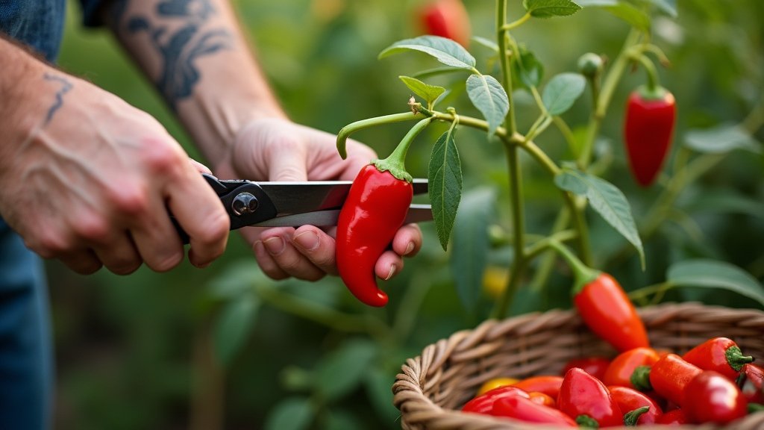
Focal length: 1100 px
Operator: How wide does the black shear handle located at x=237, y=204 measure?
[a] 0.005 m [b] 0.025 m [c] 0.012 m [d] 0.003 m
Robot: b
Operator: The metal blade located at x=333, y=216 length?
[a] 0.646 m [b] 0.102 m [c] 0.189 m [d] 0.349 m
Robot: b
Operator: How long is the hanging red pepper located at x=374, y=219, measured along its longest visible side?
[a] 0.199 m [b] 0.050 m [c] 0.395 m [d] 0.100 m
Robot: d
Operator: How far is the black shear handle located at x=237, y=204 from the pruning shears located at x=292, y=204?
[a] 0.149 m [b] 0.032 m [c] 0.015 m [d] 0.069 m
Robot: b
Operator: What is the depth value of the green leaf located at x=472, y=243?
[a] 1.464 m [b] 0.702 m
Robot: b
